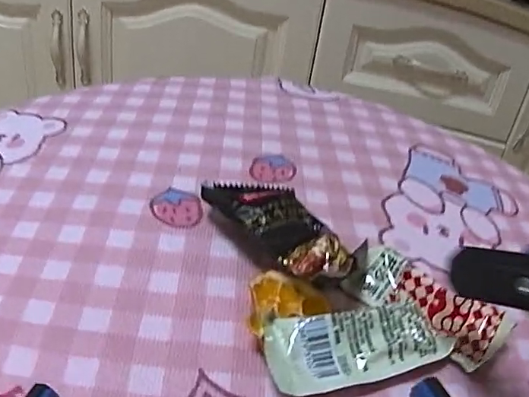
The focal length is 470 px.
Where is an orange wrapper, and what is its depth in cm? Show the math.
Position in the image: (279, 299)
Edges: (249, 314), (310, 285)
Apparent size = √((310 − 249)² + (314 − 285)²) = 68 px
True size ≈ 2.7 cm
Depth = focal length × true size ÷ apparent size = 470 × 2.7 ÷ 68 = 18.7 cm
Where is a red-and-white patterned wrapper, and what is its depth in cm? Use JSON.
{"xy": [446, 314], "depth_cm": 18.3}
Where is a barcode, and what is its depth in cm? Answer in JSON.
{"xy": [320, 347], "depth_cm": 16.7}
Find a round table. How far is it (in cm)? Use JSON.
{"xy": [77, 299], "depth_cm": 18.4}
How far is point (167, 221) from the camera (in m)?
0.225
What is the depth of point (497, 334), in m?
0.173
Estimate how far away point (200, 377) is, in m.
0.164
